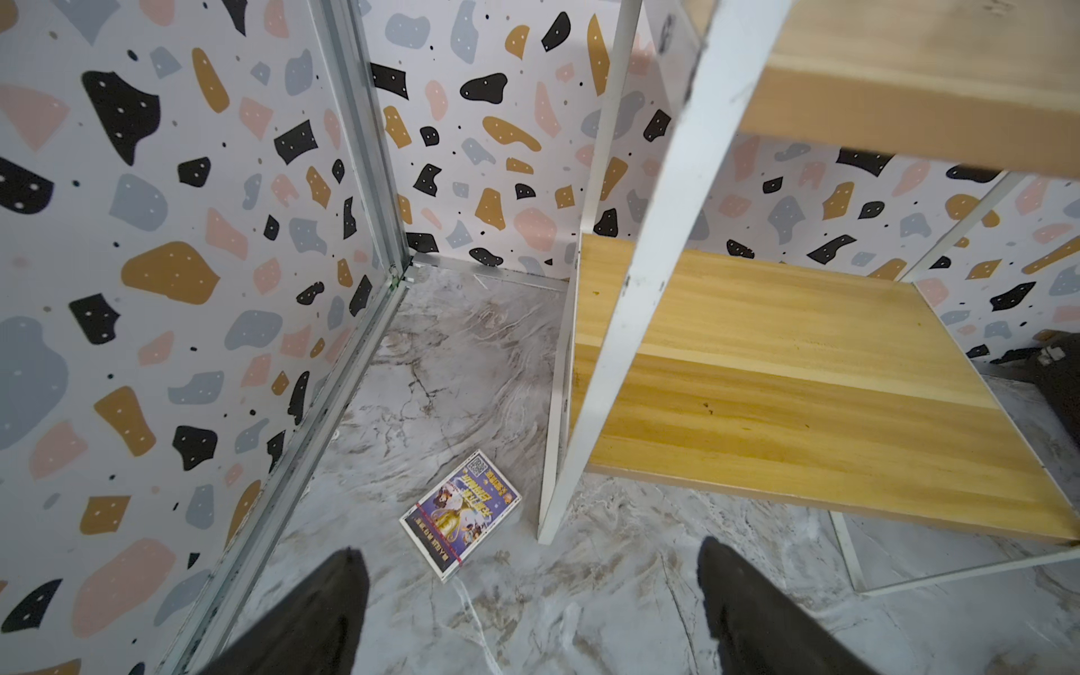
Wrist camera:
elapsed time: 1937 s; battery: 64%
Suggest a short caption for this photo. Wooden shelves in a terrazzo-patterned corner
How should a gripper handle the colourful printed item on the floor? Grip it gently by its edges so it doesn't bend or crease.
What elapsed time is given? The elapsed time given is 1937 s.
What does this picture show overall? It shows a corner with terrazzo-patterned walls and a marble-look floor, where a colourful printed card or packet lies beside a white-framed shelving unit with wooden shelves.
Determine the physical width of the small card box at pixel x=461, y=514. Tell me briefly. 5.9 cm wide.
